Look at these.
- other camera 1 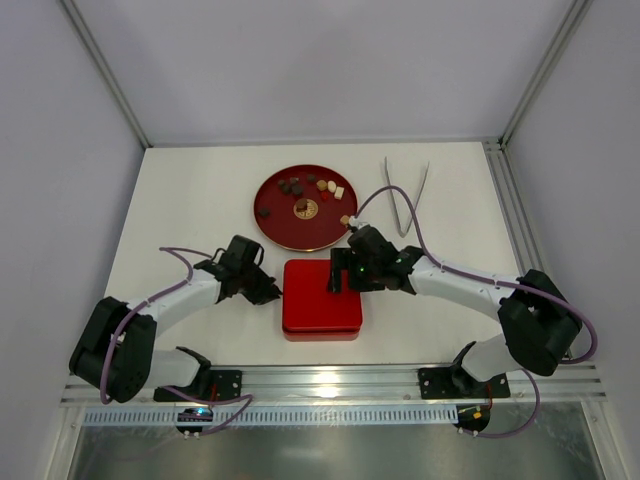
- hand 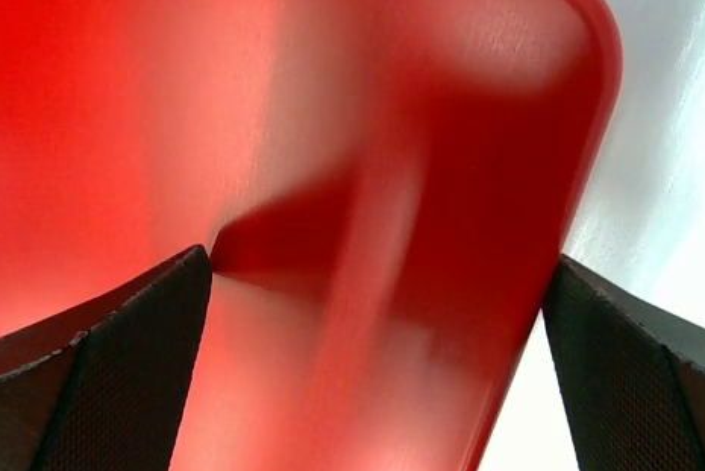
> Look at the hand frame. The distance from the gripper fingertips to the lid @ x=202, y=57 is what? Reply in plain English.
6.4 cm away.
